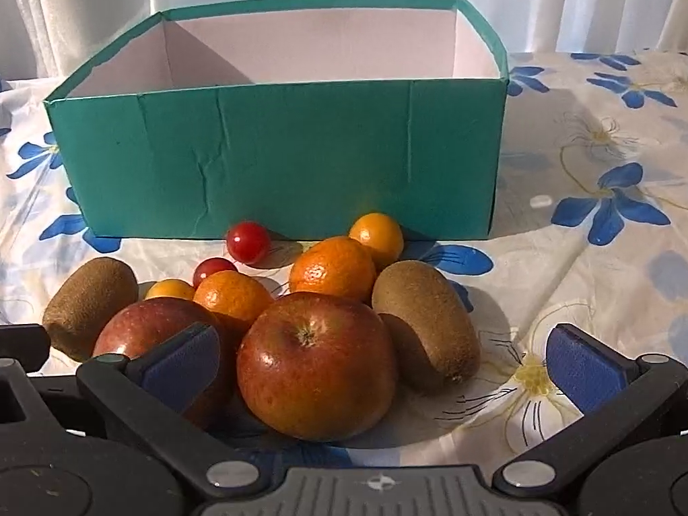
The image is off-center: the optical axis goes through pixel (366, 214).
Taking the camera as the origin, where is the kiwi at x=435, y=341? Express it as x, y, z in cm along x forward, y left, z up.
(21.3, -2.5, -5.8)
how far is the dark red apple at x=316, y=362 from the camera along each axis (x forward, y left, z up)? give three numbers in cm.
(18.0, 2.3, -5.8)
